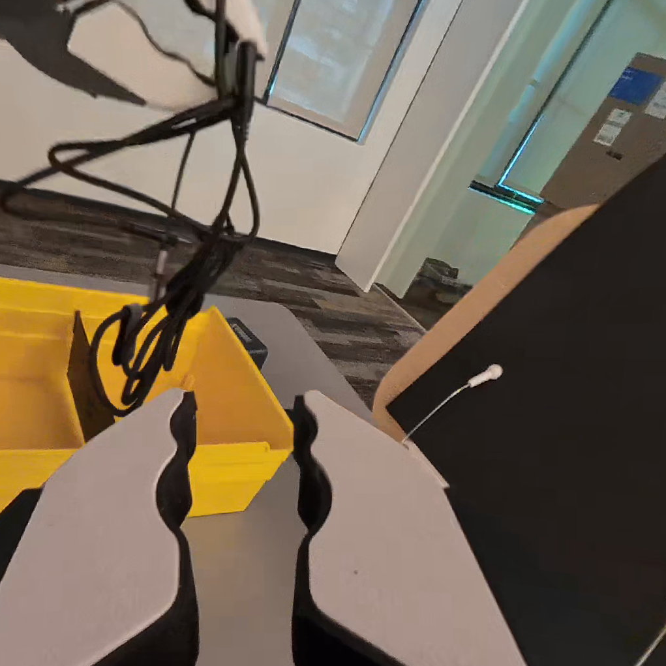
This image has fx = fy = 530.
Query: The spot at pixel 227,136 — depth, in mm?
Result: 3061 millimeters
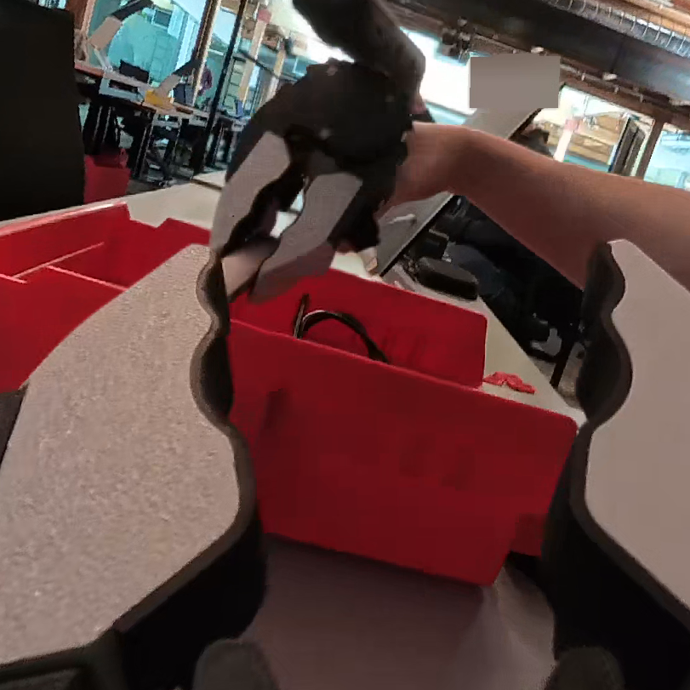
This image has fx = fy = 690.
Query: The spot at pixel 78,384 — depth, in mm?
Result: 95 millimeters
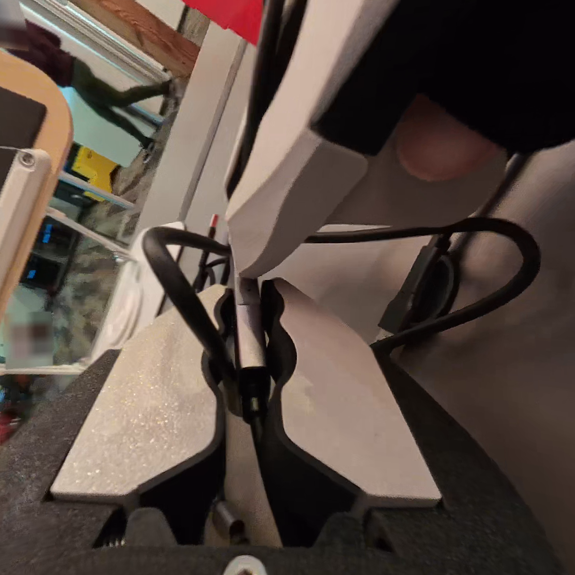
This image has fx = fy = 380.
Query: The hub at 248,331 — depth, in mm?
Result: 105 millimeters
